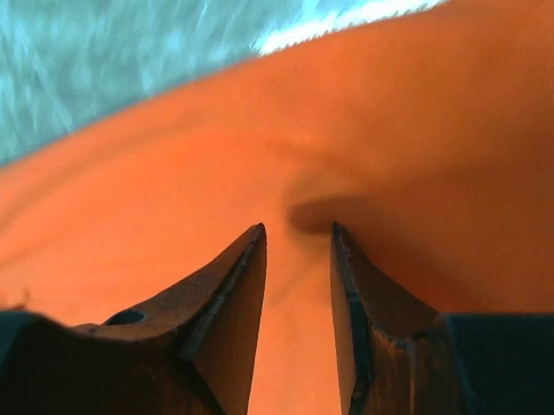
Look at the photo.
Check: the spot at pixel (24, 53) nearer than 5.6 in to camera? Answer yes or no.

No

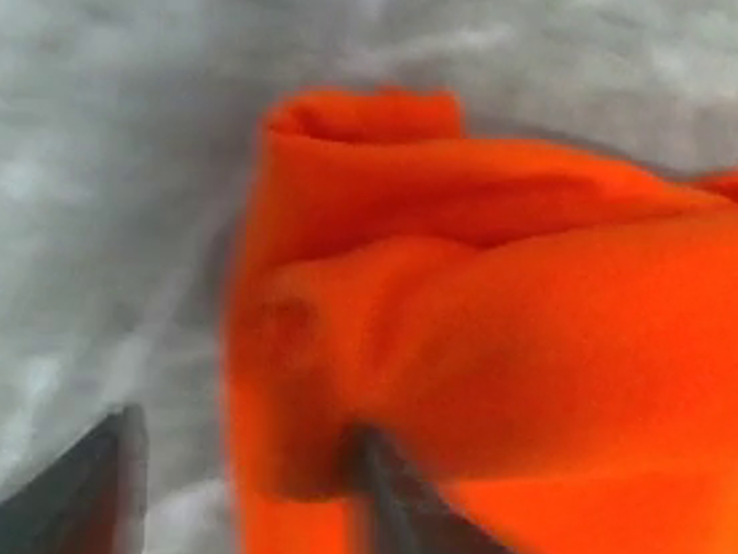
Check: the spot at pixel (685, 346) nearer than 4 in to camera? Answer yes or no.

No

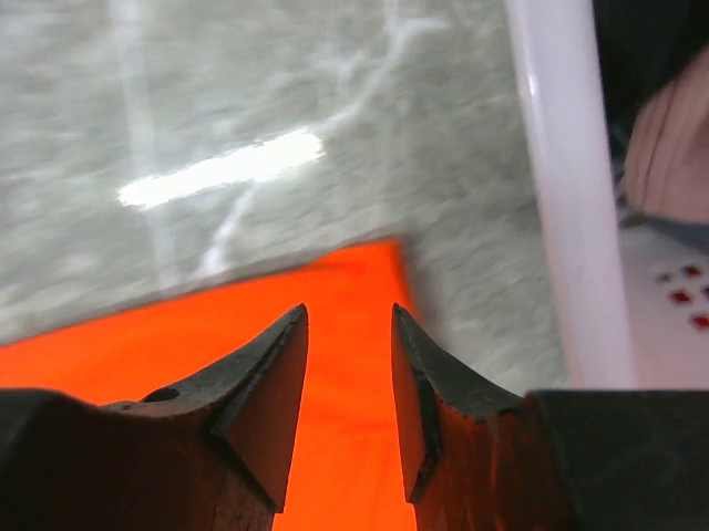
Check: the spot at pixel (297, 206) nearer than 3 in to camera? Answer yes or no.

No

